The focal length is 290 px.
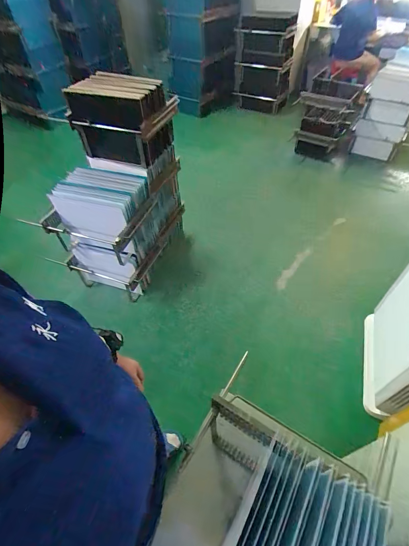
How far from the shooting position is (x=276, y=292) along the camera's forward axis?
1.928 m

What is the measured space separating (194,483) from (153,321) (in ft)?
3.452

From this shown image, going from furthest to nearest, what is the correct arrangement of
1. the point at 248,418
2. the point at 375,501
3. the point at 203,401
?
1. the point at 203,401
2. the point at 248,418
3. the point at 375,501

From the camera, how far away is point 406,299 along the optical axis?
1654mm

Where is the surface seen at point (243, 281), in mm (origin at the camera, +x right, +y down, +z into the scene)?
(275, 57, 2043)

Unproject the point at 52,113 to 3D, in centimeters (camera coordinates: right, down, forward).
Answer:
(-89.9, -94.3, 169.9)

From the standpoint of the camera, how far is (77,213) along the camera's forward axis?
1553 mm

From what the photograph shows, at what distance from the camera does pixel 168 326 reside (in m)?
1.751

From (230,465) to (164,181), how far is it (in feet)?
5.042

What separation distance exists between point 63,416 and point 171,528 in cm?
66.8

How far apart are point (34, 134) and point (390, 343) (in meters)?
2.397

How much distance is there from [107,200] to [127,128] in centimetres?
38.9

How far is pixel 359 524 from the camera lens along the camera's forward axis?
0.518 meters

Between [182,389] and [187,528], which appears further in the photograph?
[182,389]

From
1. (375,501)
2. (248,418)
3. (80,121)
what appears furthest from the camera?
(80,121)

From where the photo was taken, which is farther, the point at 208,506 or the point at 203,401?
the point at 203,401

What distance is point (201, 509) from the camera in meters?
0.776

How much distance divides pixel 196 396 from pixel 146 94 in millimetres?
1617

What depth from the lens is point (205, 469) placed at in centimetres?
82.6

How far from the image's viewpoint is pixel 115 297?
1.859 meters

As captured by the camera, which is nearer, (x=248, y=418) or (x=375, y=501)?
(x=375, y=501)

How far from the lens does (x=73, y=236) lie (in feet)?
5.594

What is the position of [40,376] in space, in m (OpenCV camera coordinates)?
(-0.188, 0.119, 0.331)
